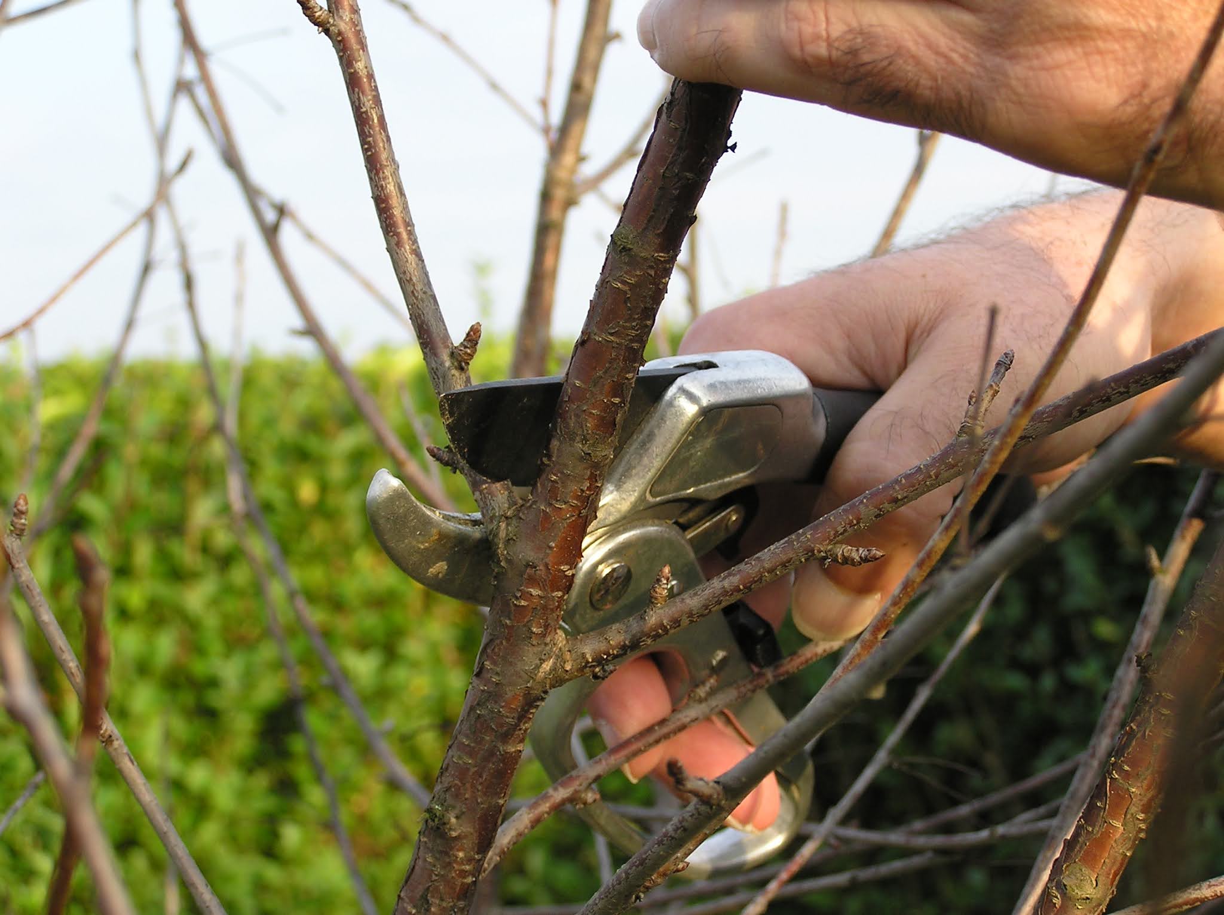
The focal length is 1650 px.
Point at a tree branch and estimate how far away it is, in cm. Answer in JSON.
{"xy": [862, 512], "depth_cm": 31.2}
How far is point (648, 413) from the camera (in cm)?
35.7
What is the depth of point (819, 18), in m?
0.292
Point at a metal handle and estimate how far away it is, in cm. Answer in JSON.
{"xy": [695, 668], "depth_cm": 40.8}
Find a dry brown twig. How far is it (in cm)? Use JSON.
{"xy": [279, 555], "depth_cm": 50.4}
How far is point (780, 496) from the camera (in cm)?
43.5
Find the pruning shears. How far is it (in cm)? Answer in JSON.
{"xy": [642, 535], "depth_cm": 36.9}
